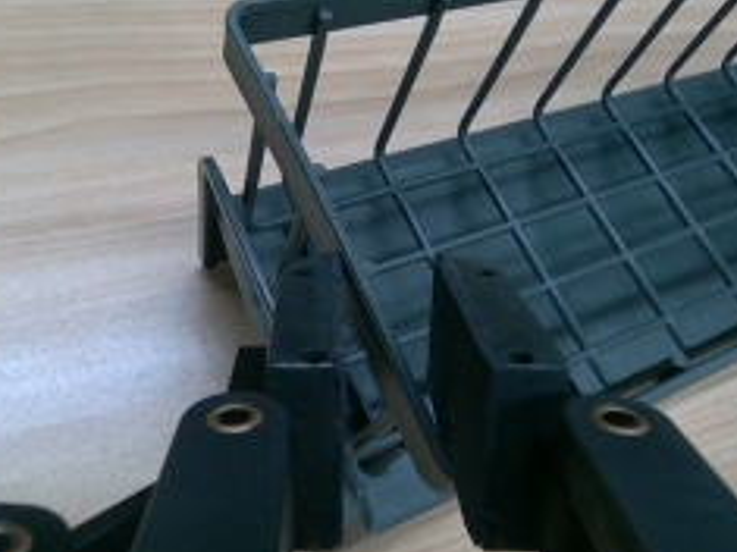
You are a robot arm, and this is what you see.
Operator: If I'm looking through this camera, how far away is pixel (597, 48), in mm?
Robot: 299 millimeters
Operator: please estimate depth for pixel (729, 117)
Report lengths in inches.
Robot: 10.6 inches
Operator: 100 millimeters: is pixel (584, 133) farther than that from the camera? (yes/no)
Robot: yes
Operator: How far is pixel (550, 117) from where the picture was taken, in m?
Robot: 0.251 meters
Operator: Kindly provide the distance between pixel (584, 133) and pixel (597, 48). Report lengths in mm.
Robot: 74 millimeters
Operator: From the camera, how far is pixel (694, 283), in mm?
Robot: 241 millimeters
